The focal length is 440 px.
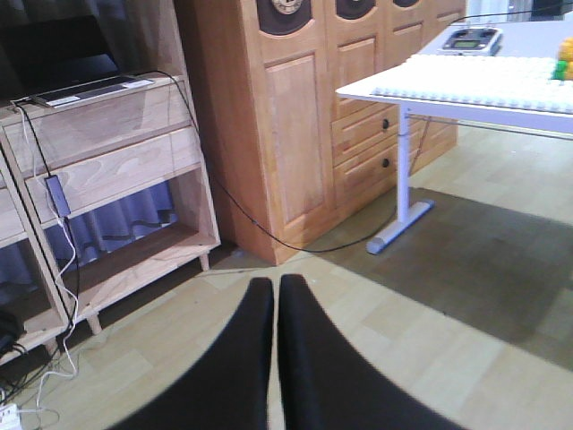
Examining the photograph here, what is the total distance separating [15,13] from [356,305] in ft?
4.828

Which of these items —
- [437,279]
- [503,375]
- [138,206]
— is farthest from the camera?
[138,206]

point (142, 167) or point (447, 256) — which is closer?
point (142, 167)

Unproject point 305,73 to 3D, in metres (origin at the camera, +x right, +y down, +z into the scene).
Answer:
(0.110, -0.454, 1.635)

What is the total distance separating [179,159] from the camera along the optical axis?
5.133 ft

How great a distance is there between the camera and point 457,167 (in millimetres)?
2460

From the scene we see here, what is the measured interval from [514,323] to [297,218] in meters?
0.833

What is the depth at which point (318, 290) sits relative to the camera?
1646 millimetres

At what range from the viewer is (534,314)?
141.6cm

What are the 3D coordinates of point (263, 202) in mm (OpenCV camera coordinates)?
(-46, 21, 1683)

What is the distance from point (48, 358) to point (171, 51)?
3.549ft

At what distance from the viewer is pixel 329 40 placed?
1686mm

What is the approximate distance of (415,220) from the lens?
2.010 m

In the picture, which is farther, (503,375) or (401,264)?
(401,264)

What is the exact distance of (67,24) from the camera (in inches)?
56.62

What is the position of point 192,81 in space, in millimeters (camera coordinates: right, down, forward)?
(-314, -434, 1688)

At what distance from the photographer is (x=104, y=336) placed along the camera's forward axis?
5.306 feet

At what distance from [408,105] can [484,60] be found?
0.275 m

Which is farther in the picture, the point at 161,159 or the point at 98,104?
the point at 161,159

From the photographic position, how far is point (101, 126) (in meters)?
1.343

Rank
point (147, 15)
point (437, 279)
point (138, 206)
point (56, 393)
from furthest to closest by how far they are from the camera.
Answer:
point (138, 206) → point (437, 279) → point (147, 15) → point (56, 393)

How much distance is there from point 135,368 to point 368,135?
1343 millimetres

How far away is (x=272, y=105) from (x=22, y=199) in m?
0.832
